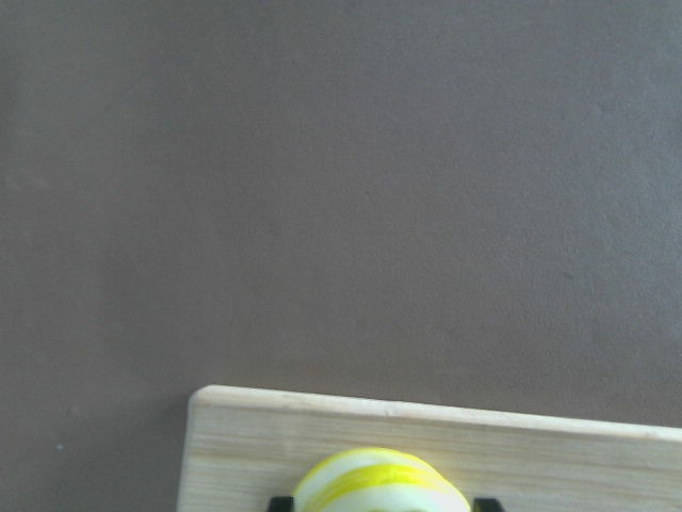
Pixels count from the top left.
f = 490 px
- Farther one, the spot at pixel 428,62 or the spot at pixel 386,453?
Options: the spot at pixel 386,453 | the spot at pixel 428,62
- the spot at pixel 428,62
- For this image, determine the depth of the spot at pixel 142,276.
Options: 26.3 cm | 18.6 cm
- 18.6 cm
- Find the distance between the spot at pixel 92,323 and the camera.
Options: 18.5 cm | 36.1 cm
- 18.5 cm
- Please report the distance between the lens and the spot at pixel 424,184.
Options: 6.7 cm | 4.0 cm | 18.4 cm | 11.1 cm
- 18.4 cm
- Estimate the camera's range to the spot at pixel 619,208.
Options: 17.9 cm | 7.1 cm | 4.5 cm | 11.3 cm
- 17.9 cm
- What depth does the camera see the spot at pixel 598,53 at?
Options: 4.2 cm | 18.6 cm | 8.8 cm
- 18.6 cm
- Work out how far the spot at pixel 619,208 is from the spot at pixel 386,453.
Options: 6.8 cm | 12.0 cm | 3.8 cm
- 12.0 cm
